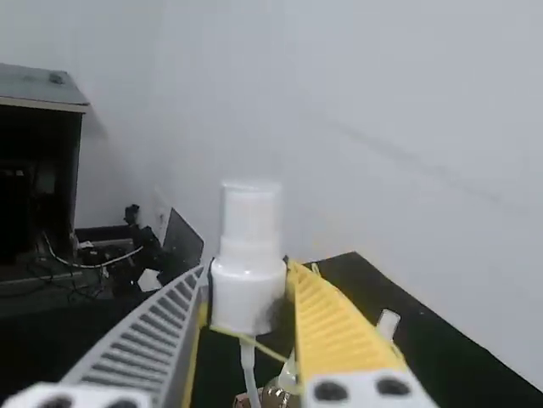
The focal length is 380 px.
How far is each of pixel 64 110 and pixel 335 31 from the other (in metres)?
1.357

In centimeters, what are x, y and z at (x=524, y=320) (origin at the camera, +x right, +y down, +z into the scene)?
(40.9, 18.5, 59.8)

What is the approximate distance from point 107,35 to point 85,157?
58.7 cm

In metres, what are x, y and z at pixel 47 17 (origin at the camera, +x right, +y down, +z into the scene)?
(-0.913, -0.781, 1.646)

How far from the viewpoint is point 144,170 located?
2.011 metres

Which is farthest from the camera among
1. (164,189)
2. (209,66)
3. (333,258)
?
(164,189)

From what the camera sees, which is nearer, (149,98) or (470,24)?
(470,24)

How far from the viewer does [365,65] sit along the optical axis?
84.8 centimetres

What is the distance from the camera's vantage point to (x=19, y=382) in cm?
39.4

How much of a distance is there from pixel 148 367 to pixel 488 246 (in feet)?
2.276

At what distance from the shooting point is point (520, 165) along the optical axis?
1.997 ft

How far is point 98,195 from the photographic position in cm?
202.1

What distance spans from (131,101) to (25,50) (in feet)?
1.556

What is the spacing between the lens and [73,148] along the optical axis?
1886 millimetres

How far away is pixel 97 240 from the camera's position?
2.037 metres

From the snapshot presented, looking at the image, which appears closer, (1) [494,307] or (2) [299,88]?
(1) [494,307]

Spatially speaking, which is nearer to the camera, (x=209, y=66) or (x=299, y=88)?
(x=299, y=88)

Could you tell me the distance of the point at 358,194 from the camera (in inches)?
34.15

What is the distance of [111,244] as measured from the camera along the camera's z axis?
2.058 m

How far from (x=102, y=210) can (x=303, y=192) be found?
142.6cm

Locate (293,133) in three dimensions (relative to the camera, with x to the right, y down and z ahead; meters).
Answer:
(0.086, -0.181, 1.045)

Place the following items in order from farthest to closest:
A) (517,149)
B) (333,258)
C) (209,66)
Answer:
(209,66)
(333,258)
(517,149)

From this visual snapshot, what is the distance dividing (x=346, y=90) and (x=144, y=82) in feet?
4.050
